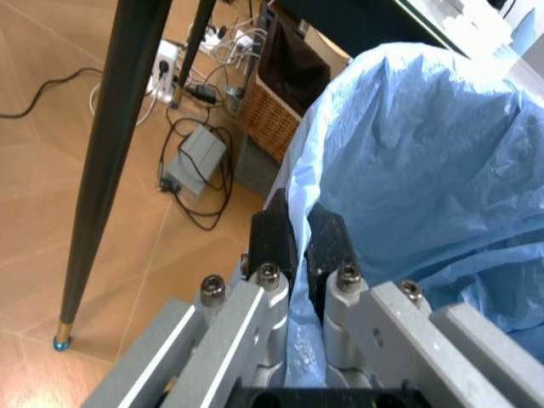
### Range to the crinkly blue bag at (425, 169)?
The camera is 7.2 in from the crinkly blue bag at (425, 169).

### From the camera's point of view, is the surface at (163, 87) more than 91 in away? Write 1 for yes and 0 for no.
0

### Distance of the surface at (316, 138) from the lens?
4.5 in.

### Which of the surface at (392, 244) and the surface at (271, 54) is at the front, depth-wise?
Pretty sure it's the surface at (392, 244).

